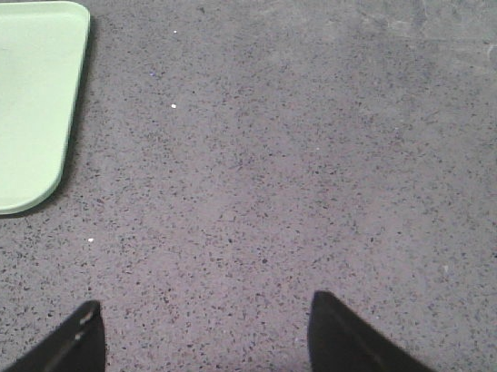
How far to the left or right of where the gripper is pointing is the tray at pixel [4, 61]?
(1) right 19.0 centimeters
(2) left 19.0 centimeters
2
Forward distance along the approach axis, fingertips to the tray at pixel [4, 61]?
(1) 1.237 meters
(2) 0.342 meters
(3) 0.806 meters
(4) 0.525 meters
2
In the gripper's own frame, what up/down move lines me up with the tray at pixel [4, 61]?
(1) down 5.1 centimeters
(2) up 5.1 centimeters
2
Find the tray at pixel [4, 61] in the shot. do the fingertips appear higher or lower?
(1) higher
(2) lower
2
